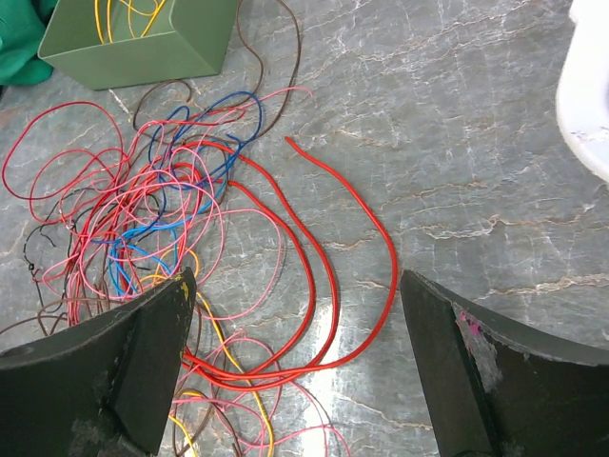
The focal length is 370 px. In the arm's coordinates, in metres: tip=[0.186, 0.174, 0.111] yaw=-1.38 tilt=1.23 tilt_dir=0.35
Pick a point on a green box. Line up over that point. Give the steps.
Green box: at (185, 45)
Going straight down, the gripper lands at: (365, 308)
Error right in the picture ≈ -0.128 m
Error up in the picture ≈ 0.220 m
Picture right, in the arm's axes = (cos(yaw), sin(yaw)) = (cos(-1.38), sin(-1.38)) = (0.190, -0.982)
Picture up, in the arm's axes = (-sin(yaw), cos(yaw)) = (0.982, 0.190)
Move = error right × picture right + error up × picture up = -0.128 × (0.190, -0.982) + 0.220 × (0.982, 0.190) = (0.192, 0.167) m
New position = tip + move = (0.186, 0.174) + (0.192, 0.167) = (0.378, 0.341) m
Length of the move = √(0.192² + 0.167²) = 0.254 m
Lined up to begin with (within 0.02 m)? 0.254 ≥ 0.02, so no
